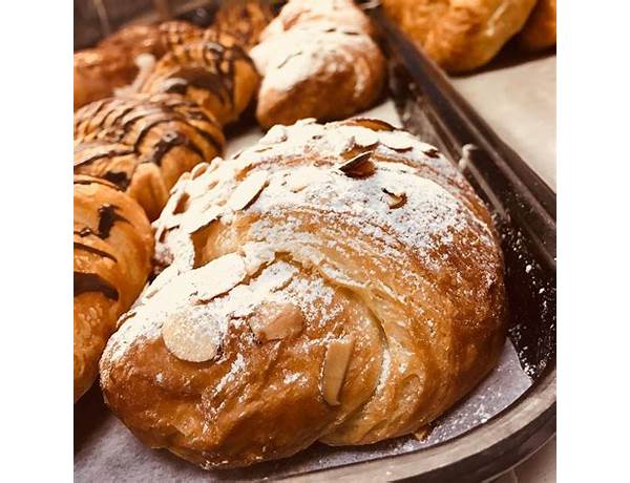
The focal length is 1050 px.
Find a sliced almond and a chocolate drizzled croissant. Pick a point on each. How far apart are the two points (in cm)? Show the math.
Sliced almond: pixel (335, 369), depth ~ 30.1 cm
Chocolate drizzled croissant: pixel (105, 268), depth ~ 35.6 cm
Offset in the image plane ~ 8.2 cm
Depth offset = 35.6 - 30.1 = 5.5 cm
Distance = sqrt(offset in the image plane**2 + depth offset**2) = sqrt(8.2**2 + 5.5**2) = 9.9 cm
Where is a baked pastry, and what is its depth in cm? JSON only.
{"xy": [311, 299], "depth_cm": 30.7}
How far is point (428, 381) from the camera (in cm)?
30.1
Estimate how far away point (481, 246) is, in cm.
33.0
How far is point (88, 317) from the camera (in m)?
0.343
